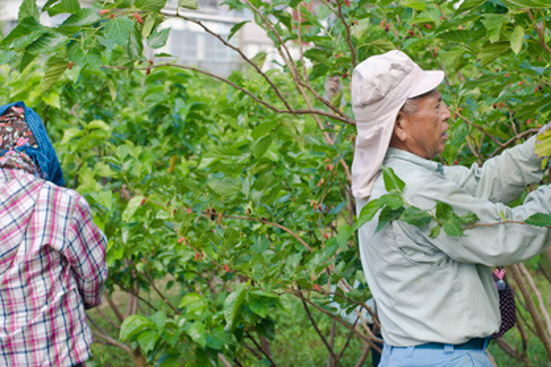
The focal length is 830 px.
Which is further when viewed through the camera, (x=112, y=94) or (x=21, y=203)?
(x=112, y=94)

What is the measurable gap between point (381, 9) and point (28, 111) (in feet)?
4.30

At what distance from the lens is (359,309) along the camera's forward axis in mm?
3024

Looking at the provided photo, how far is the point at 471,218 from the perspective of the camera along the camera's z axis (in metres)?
1.96

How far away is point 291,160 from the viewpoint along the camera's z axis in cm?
363

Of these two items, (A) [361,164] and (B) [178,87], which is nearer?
(A) [361,164]

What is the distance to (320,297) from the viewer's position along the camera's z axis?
3.01 metres

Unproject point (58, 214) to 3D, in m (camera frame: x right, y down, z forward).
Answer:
(-0.73, 0.10, 2.80)

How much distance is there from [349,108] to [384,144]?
838 millimetres

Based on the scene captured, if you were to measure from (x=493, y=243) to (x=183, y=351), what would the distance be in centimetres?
144

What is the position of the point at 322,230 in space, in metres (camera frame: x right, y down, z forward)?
(0.18, 0.18, 3.10)

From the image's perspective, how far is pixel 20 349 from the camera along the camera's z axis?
2.79 metres

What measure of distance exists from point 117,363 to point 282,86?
2.39 meters

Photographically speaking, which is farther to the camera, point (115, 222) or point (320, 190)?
point (115, 222)

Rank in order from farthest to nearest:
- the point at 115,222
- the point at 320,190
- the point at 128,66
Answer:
the point at 115,222, the point at 320,190, the point at 128,66

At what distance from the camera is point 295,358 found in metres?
5.16

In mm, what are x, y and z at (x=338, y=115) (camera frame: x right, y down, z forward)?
(209, -227, 2745)

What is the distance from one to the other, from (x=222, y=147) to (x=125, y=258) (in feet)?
5.07

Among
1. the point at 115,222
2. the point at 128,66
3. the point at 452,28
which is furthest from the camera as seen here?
the point at 115,222

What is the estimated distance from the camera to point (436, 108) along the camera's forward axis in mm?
2208

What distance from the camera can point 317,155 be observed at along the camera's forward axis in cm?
316

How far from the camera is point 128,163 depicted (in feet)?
11.6

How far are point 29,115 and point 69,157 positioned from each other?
1.47 m
